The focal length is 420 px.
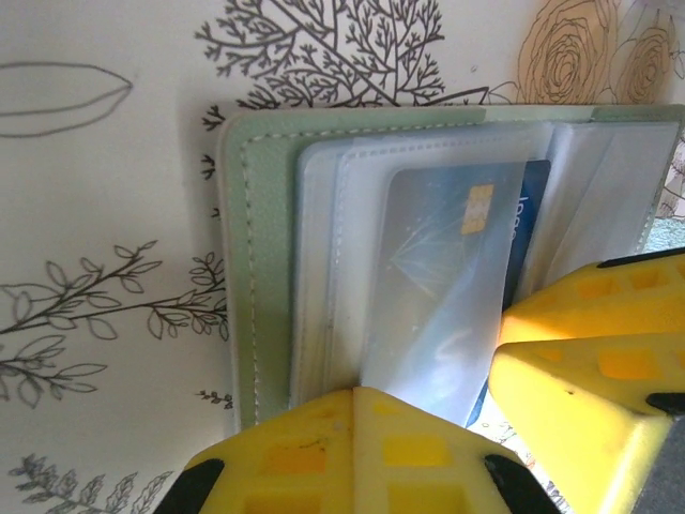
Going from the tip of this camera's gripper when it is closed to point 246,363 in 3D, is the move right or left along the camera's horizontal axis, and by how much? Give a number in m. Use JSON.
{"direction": "left", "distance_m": 0.021}

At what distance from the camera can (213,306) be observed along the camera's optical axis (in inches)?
2.95

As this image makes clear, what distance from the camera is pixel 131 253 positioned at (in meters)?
0.064

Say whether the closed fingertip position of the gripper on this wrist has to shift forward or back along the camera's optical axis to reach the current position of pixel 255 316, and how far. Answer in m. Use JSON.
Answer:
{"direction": "back", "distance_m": 0.019}

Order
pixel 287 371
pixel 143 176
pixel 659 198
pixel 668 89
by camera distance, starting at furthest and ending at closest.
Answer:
1. pixel 659 198
2. pixel 668 89
3. pixel 287 371
4. pixel 143 176

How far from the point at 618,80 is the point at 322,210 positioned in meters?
0.104

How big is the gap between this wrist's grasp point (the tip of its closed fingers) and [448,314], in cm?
3.1

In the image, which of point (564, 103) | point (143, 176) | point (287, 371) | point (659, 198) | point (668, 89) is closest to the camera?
point (143, 176)

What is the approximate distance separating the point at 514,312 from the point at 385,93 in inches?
2.76

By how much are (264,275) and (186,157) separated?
0.075ft

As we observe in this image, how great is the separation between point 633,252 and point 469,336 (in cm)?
9.3

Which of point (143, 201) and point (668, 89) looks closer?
point (143, 201)

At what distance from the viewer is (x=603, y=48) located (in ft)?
0.358

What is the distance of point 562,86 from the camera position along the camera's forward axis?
0.346 ft

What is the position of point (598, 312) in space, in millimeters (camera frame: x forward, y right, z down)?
(104, 63, 14)

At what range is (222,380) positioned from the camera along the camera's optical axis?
8.2 cm

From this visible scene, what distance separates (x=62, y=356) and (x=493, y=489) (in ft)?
0.217

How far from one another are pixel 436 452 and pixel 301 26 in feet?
0.237

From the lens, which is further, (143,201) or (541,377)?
(541,377)

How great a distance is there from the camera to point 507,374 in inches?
3.85

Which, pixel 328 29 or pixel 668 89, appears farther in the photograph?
pixel 668 89

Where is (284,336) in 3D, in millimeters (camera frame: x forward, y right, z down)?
(79, -12, 15)

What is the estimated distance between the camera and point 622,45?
0.371ft

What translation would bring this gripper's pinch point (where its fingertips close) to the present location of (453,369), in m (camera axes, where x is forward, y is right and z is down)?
(0.015, 0.026, -0.005)

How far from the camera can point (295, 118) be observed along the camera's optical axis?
0.066 m

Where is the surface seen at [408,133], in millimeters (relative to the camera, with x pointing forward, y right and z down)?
(77, 11, -23)

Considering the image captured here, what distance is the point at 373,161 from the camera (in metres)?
0.072
